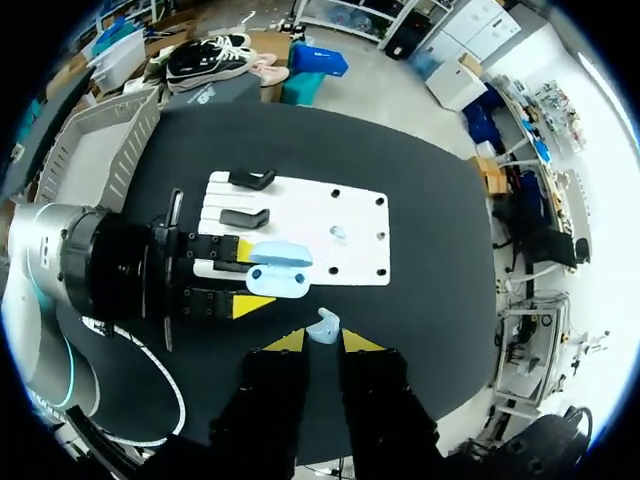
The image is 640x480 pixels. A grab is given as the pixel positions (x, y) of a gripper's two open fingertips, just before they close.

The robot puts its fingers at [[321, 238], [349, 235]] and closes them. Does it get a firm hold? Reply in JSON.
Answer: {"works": true}

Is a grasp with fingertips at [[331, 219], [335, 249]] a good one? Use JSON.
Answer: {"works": true}

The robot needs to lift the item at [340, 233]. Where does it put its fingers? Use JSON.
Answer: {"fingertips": [[324, 233], [346, 234]]}

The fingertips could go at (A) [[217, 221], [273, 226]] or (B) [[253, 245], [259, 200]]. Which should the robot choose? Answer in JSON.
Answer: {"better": "A", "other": "blocked"}

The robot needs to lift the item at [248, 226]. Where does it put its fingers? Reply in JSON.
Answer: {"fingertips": [[215, 220], [276, 222]]}

